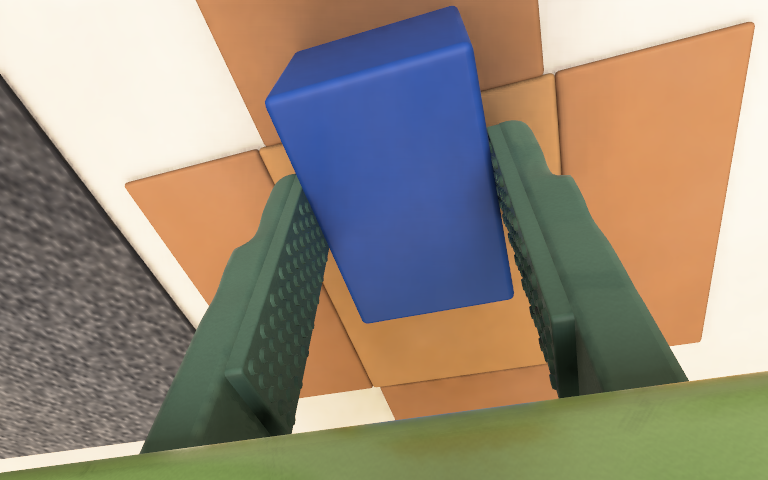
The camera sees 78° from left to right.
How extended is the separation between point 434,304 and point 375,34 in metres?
0.081

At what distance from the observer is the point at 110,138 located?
0.166 meters

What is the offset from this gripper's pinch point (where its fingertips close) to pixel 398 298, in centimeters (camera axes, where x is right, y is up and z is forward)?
(-0.1, -4.1, 0.4)

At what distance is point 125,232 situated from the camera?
19.1 centimetres

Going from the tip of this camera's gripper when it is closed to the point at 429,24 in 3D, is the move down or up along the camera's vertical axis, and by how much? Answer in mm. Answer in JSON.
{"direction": "up", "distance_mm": 33}

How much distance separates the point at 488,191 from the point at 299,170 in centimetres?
4.9

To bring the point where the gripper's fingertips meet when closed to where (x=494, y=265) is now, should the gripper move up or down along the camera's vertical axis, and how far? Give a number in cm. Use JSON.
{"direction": "down", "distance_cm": 3.0}

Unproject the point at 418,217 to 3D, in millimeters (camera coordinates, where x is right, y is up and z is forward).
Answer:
(9, 6, 129)

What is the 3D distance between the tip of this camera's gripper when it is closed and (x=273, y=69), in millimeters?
50

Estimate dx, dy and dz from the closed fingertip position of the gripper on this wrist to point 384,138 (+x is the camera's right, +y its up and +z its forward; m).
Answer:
(-0.006, 0.002, -0.029)

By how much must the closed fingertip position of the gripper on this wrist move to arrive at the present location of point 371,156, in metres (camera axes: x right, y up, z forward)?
(-0.009, -0.002, -0.026)

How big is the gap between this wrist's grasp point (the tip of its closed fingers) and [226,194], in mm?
71

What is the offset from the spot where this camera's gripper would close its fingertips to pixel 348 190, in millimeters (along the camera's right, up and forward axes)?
(-15, -9, -20)

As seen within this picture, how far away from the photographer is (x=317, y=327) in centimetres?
21.7

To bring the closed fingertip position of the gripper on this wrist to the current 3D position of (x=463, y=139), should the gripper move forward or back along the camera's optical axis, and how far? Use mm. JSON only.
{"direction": "back", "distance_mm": 30}

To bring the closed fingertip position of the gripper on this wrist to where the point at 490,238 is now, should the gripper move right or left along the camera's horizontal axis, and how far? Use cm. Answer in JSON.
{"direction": "right", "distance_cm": 2.4}

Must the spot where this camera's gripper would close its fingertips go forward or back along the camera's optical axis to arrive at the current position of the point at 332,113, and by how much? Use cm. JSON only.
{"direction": "back", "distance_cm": 3.3}

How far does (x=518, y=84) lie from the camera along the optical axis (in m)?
0.146

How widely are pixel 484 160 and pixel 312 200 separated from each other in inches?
1.82

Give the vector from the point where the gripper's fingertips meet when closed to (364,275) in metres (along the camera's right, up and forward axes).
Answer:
(-0.012, -0.033, -0.002)
